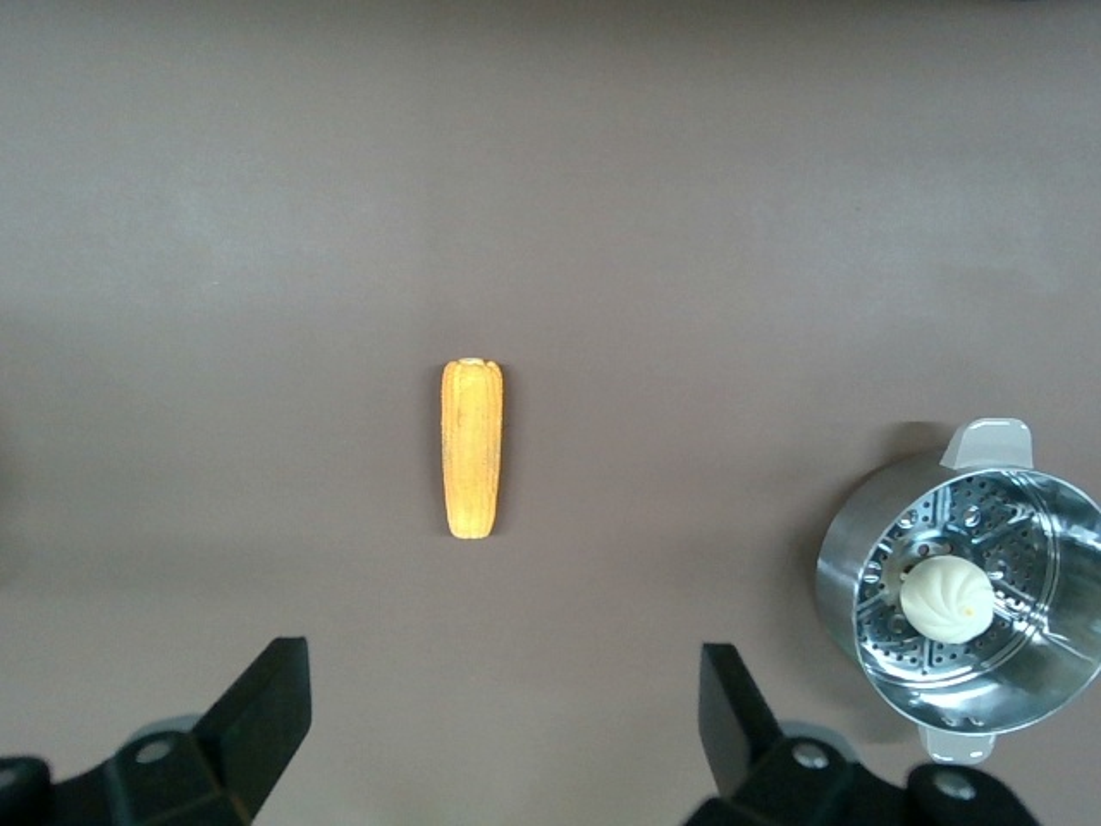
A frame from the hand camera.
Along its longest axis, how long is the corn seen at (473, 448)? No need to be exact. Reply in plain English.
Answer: The length of the corn seen at (473, 448) is about 6 inches.
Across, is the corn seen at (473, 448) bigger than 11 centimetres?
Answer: No.
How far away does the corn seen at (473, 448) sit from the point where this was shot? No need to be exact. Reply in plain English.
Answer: The camera is separated from the corn seen at (473, 448) by 22 inches.
